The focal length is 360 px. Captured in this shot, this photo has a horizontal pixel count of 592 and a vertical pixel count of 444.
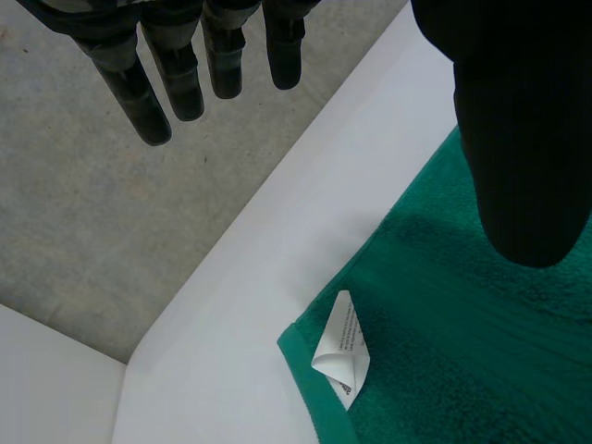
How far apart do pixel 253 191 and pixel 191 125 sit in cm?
14.7

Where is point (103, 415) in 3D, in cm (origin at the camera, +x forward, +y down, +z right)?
(47.4, 25.2, -25.5)

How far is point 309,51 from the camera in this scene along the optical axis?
2.000 feet

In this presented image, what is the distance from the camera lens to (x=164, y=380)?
428 mm

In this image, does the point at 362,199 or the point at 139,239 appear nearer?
the point at 362,199

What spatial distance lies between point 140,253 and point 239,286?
25.5cm

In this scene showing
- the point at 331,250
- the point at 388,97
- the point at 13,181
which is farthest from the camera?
the point at 13,181

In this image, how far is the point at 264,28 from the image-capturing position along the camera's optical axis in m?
0.576

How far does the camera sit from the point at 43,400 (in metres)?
0.440

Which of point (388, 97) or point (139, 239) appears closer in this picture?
point (388, 97)

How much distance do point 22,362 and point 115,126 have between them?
34.5 cm

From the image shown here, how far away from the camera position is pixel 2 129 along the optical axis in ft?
1.636

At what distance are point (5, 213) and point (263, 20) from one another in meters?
0.484

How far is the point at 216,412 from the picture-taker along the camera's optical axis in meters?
0.299

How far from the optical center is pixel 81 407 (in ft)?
1.526

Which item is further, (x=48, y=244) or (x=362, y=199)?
(x=48, y=244)

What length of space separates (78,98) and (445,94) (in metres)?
0.493

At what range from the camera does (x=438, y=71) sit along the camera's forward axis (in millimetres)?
362

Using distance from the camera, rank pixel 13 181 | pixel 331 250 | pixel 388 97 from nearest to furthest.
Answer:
pixel 331 250, pixel 388 97, pixel 13 181

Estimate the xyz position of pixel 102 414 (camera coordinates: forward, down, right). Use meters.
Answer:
(0.476, 0.251, -0.257)

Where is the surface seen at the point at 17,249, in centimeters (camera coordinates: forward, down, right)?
(53.5, 3.6, -41.6)

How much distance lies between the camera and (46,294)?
56.0 cm

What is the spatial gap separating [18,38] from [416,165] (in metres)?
0.546
